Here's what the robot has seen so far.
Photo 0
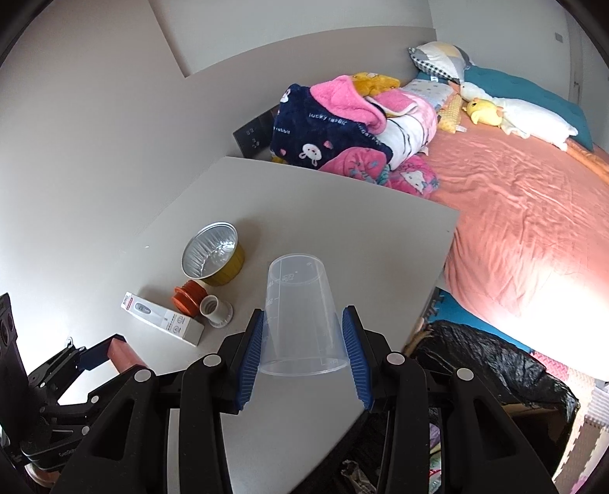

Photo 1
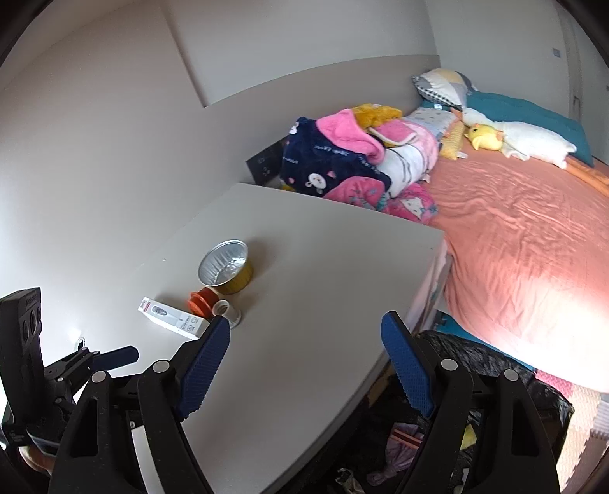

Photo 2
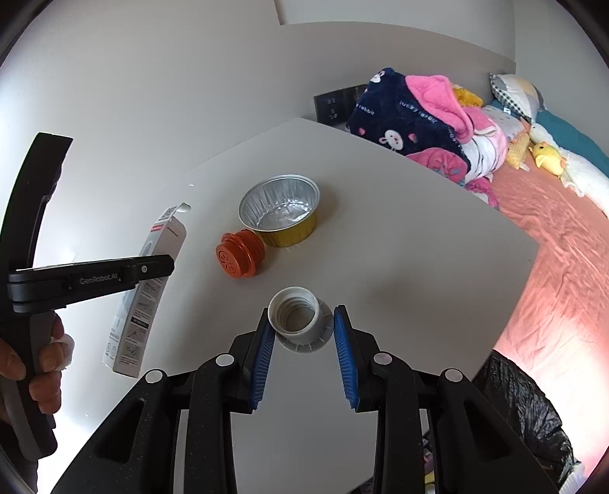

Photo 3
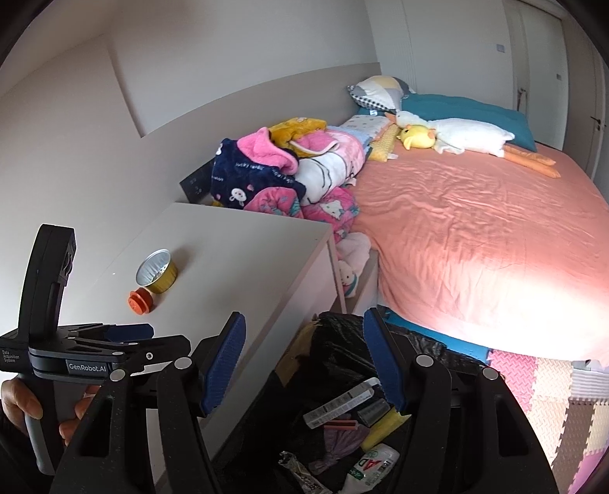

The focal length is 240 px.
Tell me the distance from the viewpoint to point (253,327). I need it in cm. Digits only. 27.0
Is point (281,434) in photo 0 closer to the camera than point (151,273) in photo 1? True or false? True
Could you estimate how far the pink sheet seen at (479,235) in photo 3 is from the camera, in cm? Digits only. 64.0
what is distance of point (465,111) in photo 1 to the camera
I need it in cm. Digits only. 102.8
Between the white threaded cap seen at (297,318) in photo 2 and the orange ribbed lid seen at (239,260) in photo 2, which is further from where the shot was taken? orange ribbed lid
